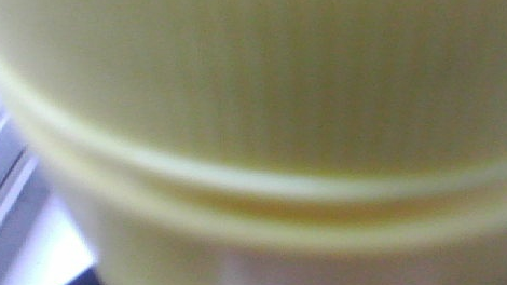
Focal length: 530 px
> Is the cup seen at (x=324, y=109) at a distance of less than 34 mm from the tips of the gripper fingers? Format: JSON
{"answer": false}
